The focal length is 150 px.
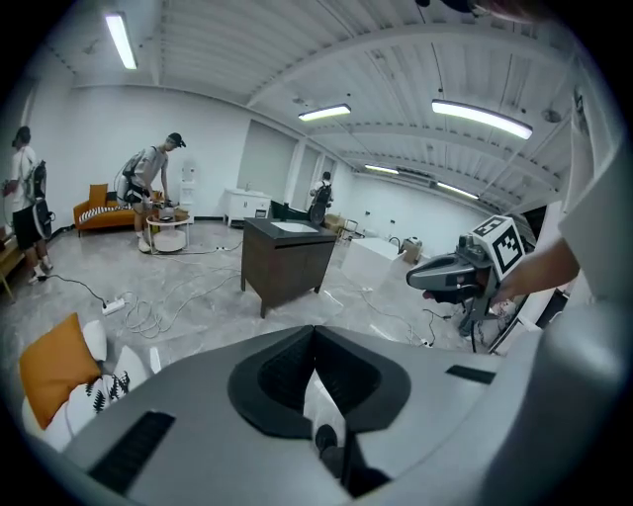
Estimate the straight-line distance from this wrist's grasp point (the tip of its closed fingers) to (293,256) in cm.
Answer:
104.8

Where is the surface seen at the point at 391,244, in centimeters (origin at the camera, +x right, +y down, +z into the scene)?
(167.3, -18.5, 298.5)

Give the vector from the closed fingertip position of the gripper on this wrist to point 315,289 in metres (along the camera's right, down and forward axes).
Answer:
(0.016, 0.379, 1.653)

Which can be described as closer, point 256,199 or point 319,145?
point 256,199

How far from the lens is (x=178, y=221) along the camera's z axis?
1.48 m

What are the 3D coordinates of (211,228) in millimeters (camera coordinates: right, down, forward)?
(-2040, -491, 2644)

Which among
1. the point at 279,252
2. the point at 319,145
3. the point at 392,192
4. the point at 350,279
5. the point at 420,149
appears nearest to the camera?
the point at 279,252

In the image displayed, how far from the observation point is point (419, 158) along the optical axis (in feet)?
9.80

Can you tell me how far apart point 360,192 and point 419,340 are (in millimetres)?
5805

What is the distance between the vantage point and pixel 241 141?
2738mm

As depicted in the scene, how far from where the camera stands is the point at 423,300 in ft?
7.32

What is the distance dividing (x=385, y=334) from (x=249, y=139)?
174.04 inches

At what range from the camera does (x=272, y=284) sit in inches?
43.42

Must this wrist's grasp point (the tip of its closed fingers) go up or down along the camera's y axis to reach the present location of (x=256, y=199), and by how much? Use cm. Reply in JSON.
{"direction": "up", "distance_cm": 130.9}

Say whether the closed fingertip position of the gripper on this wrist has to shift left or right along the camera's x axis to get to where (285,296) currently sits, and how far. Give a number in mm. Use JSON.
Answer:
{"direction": "left", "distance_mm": 257}

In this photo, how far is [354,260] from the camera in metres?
2.32

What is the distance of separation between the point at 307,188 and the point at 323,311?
4.21 meters

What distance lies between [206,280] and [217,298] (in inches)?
13.06

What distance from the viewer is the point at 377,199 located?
5447 millimetres

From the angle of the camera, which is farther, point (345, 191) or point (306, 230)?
point (345, 191)

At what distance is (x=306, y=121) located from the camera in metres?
3.03

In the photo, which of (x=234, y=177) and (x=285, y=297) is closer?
(x=285, y=297)

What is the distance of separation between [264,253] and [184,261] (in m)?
1.35

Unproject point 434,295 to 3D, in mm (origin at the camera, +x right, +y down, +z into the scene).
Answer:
(212, 75, 213)

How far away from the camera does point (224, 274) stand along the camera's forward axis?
5.172 ft

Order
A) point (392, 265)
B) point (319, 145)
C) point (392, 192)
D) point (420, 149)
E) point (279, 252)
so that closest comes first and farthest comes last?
point (279, 252), point (392, 265), point (420, 149), point (319, 145), point (392, 192)

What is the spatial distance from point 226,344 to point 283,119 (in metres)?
4.38
